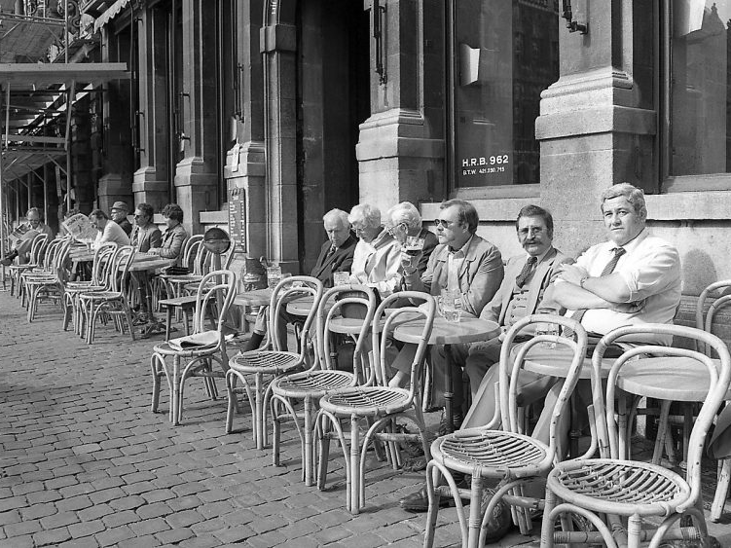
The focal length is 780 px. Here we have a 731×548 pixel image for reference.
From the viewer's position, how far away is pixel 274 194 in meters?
9.76

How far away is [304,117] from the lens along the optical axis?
9746 mm

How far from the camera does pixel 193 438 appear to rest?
16.4 feet

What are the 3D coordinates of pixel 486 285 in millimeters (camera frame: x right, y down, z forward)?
(789, 76, 5122)

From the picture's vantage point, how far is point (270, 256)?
989 centimetres

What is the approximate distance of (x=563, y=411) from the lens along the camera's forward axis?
10.3ft

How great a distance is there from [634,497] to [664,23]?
4055 mm

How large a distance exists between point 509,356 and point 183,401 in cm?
301

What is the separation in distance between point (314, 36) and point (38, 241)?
6662 millimetres

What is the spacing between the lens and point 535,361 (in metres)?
3.39

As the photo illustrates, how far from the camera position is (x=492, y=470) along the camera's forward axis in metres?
2.86

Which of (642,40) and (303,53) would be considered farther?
(303,53)

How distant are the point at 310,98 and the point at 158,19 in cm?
574

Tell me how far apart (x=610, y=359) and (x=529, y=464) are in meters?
0.84

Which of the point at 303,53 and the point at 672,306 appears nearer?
the point at 672,306

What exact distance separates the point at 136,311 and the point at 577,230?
21.5 feet

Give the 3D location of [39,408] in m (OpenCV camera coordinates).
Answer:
(-2.41, 0.99, 5.80)

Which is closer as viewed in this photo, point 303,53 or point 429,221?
point 429,221

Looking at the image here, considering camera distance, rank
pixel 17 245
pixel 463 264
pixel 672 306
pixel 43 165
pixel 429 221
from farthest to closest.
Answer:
pixel 43 165 → pixel 17 245 → pixel 429 221 → pixel 463 264 → pixel 672 306

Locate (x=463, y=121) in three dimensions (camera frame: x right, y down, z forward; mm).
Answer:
(960, -1491, 7648)

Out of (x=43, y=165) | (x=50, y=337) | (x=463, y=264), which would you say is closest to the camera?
(x=463, y=264)

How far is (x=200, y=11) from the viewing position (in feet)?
39.1

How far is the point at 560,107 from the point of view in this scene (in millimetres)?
5619
